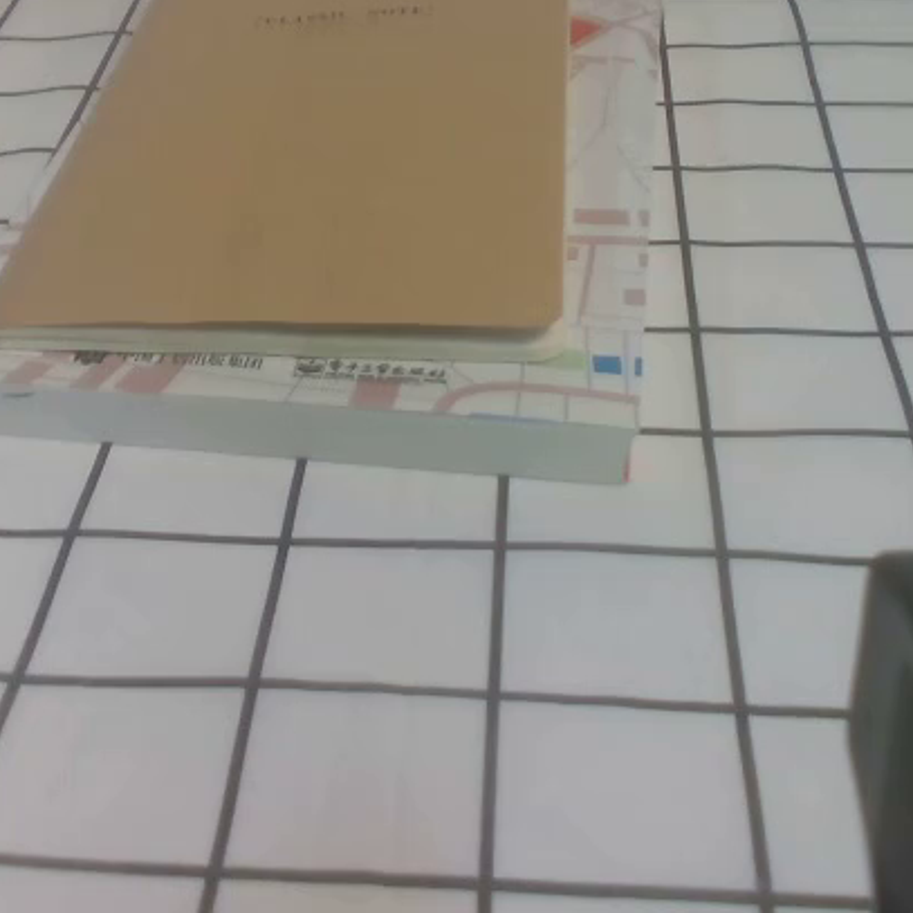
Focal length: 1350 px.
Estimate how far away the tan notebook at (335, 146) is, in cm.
38.1
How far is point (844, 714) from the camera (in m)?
0.259
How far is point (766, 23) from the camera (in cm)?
48.0
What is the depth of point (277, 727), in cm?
26.1
